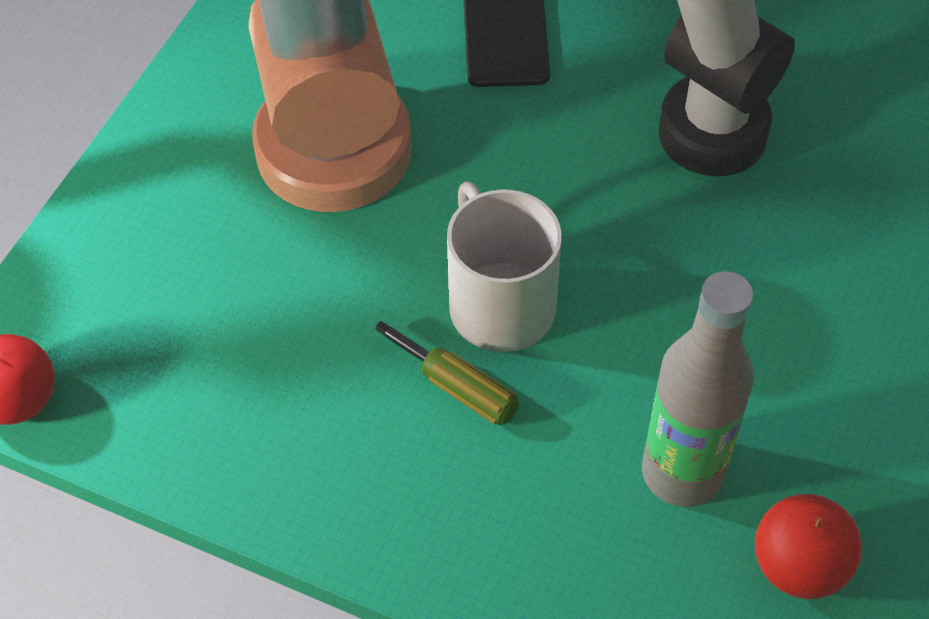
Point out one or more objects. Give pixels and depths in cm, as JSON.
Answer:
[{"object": "mug", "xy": [502, 250], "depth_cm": 116.4}]

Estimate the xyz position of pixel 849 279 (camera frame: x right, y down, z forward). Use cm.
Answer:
(30.2, -2.4, 117.2)

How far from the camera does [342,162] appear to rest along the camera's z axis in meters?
1.20

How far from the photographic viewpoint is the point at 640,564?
104.2 cm

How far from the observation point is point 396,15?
1.33 meters

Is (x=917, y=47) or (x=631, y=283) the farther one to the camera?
(x=917, y=47)

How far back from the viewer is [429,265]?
118.3cm

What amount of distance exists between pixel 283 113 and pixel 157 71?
0.24 metres

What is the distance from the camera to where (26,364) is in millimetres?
1071

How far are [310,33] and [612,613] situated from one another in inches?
18.19

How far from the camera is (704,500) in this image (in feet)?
3.48

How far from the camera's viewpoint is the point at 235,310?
3.808 ft

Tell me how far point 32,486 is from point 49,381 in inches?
34.03

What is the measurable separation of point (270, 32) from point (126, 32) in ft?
4.30

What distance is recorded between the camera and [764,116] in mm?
1218

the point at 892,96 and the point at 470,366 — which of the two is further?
the point at 892,96

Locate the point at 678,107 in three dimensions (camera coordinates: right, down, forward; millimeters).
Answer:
(176, -165, 1224)

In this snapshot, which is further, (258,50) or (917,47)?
(917,47)
